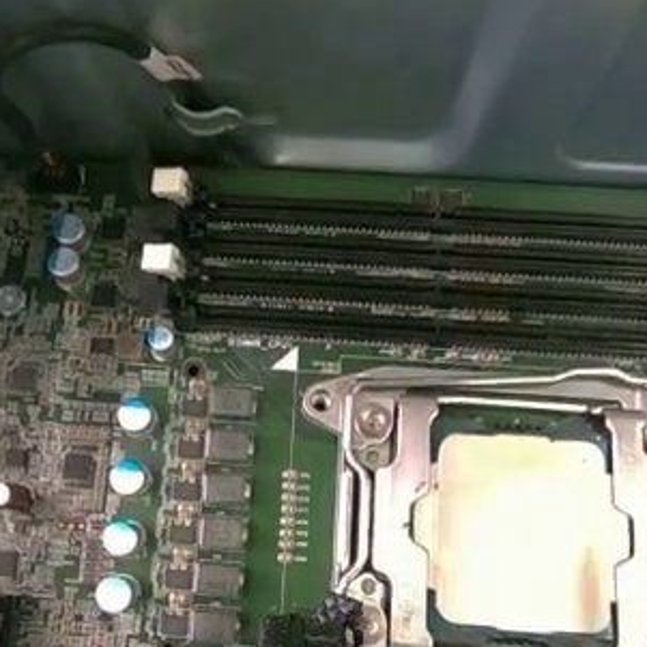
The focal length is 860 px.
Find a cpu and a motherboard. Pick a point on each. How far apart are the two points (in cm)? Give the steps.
Cpu: at (525, 532), depth ≈ 19.5 cm
Motherboard: at (44, 413), depth ≈ 21.5 cm
Offset in the image plane ≈ 11.8 cm
Depth offset = 21.5 − 19.5 = 2.0 cm
Total distance = √(offset in the image plane² + depth offset²) = √(11.8² + 2.0²) = 12.0 cm
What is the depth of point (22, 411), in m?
0.216
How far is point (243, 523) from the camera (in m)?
0.202
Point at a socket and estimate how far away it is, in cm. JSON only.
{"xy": [375, 437], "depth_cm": 20.5}
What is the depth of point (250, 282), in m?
0.220
